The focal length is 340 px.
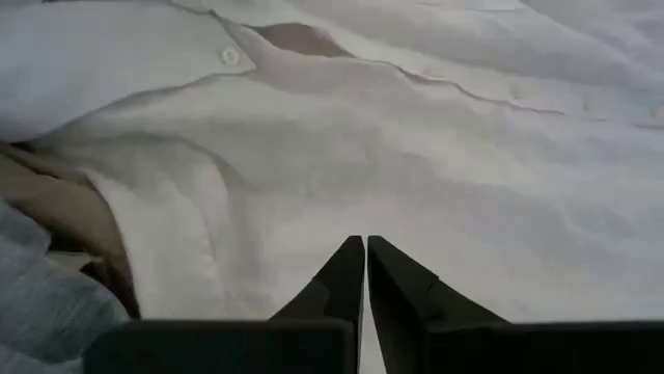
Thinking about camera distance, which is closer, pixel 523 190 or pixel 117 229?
pixel 117 229

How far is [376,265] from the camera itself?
87mm

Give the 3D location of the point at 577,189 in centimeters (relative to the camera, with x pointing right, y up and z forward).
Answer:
(20.7, 0.1, 28.4)

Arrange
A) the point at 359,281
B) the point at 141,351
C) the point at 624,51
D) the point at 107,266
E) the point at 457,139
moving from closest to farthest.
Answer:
the point at 141,351, the point at 359,281, the point at 107,266, the point at 457,139, the point at 624,51

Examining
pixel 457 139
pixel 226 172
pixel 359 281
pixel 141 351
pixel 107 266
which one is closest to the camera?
pixel 141 351

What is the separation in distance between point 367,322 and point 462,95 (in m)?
0.190

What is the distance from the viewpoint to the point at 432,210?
22.2 cm

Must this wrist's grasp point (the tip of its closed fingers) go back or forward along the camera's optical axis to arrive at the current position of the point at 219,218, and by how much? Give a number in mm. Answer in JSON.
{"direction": "forward", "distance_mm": 44}

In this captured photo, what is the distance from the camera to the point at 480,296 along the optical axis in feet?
0.709

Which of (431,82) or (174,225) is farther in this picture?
(431,82)

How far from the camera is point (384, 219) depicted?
0.205m

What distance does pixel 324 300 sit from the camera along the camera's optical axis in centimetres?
6.4

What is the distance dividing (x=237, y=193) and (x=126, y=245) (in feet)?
0.175

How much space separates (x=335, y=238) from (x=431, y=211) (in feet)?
0.245

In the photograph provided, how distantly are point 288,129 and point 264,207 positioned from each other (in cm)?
4.5

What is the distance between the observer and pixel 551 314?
23.4 centimetres

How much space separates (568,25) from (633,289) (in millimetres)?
264

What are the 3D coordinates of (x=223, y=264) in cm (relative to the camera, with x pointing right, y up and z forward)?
(-4.9, -3.3, 14.8)

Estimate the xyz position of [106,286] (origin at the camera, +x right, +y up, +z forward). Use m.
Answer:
(-0.082, -0.034, 0.120)

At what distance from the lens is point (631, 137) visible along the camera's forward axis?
33.4 cm

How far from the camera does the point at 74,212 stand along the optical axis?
12.3 cm

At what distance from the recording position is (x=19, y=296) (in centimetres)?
9.6

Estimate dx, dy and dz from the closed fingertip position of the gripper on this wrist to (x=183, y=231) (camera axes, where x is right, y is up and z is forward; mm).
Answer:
(-74, 2, 31)

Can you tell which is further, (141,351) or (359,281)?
(359,281)

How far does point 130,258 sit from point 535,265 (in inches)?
10.07

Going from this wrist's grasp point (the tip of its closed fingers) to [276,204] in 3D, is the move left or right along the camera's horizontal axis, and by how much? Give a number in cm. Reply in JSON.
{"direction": "left", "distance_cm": 4.0}

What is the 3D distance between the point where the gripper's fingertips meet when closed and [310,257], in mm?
71
